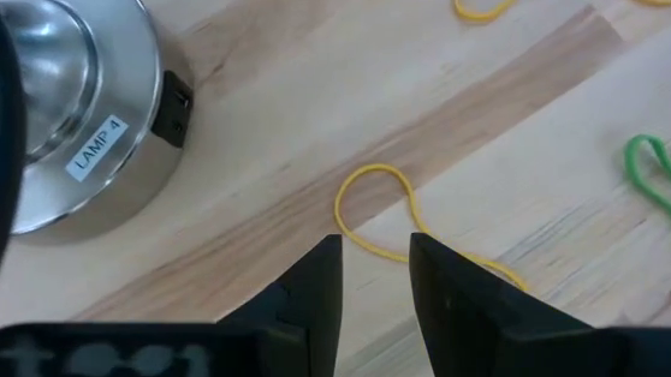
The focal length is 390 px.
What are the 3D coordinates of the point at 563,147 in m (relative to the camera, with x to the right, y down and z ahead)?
(0.104, -0.019, 0.175)

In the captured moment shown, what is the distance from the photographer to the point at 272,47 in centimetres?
19.2

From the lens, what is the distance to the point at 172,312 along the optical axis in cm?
16.9

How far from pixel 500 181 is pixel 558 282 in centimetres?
4.9

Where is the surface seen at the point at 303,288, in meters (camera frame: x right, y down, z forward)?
(-0.006, 0.019, 0.072)

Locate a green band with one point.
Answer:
(666, 192)

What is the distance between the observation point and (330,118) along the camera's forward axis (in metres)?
0.18

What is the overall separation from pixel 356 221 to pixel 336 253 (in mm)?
80

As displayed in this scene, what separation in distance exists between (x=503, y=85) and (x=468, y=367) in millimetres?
149

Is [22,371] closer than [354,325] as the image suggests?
Yes

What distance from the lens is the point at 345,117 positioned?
183 millimetres

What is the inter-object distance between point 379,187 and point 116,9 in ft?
0.44

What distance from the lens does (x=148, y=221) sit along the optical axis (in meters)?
0.18

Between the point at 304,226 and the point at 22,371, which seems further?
the point at 304,226

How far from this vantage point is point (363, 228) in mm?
172

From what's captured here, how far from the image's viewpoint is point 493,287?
0.07 meters

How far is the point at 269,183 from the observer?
0.18 m
